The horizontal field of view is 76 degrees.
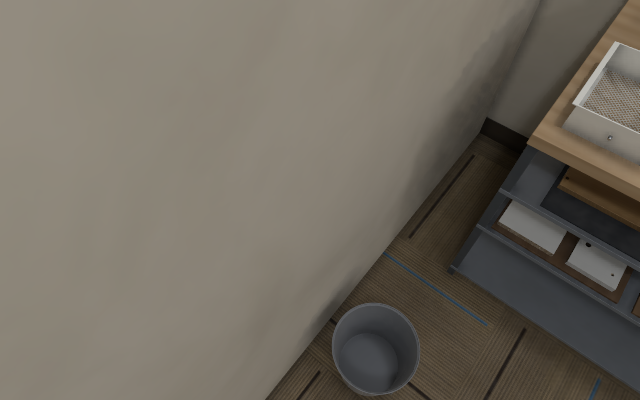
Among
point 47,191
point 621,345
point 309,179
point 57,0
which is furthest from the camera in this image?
point 621,345

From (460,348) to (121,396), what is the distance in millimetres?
1128

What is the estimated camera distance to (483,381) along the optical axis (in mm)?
1314

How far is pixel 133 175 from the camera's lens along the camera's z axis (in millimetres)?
342

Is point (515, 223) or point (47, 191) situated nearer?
point (47, 191)

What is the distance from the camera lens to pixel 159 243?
1.381 feet

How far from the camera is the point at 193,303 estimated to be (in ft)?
1.817

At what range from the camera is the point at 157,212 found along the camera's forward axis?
1.286ft

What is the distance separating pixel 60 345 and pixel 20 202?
0.180 metres

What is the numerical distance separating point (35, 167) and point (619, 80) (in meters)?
1.081

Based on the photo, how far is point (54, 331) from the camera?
36.9cm

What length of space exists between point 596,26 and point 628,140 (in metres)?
0.682

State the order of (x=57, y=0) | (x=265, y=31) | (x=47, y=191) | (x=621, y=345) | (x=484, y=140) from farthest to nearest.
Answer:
(x=484, y=140) > (x=621, y=345) > (x=265, y=31) > (x=47, y=191) > (x=57, y=0)

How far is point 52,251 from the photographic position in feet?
1.045

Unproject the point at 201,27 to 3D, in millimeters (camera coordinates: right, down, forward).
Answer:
(-90, -132, 314)

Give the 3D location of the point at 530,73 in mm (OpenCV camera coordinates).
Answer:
(760, -457, 1487)

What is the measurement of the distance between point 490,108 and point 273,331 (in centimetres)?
130.8

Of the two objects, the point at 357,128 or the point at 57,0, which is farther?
the point at 357,128

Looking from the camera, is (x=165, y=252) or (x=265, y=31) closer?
(x=265, y=31)

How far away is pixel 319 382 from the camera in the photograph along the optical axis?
132.6 centimetres

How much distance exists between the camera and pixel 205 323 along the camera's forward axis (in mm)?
621

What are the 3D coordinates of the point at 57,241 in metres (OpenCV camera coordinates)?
(-0.202, 0.032, 0.317)

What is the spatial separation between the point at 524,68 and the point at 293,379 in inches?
53.14
